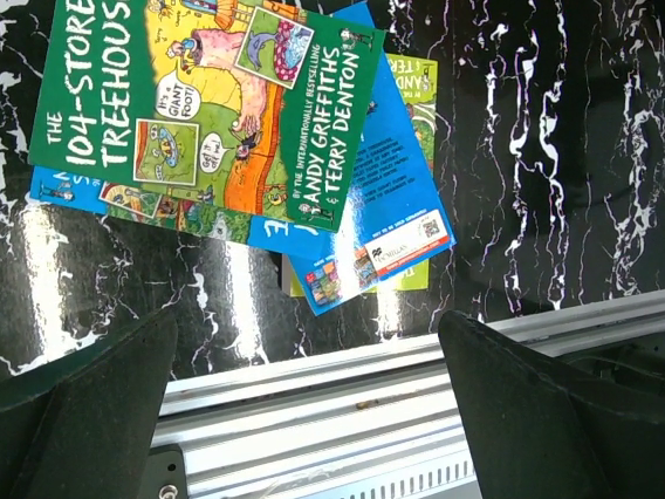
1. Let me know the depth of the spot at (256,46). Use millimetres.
297 millimetres.
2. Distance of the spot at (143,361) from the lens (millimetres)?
115 millimetres.
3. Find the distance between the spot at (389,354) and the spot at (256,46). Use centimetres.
28.8 centimetres.
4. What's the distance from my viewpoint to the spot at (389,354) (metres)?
0.433 metres.
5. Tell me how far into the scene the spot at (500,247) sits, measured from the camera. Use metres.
0.470 metres.
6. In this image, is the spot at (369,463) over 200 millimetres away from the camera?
Yes.
